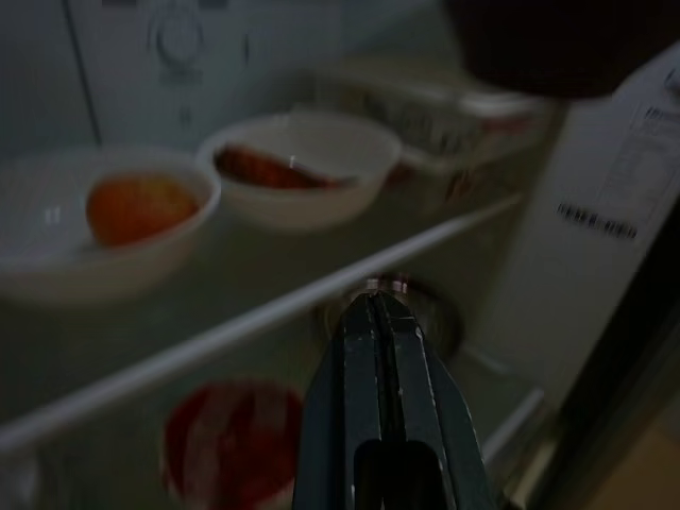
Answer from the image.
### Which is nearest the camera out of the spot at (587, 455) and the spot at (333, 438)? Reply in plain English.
Measured from the camera, the closer of the spot at (587, 455) and the spot at (333, 438) is the spot at (333, 438).

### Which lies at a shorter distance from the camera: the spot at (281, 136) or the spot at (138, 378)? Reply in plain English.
For the spot at (281, 136) versus the spot at (138, 378), closer to the camera is the spot at (138, 378).

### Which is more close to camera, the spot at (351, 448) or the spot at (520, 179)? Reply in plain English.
Looking at the spot at (351, 448) and the spot at (520, 179), what sits nearer the lens is the spot at (351, 448).

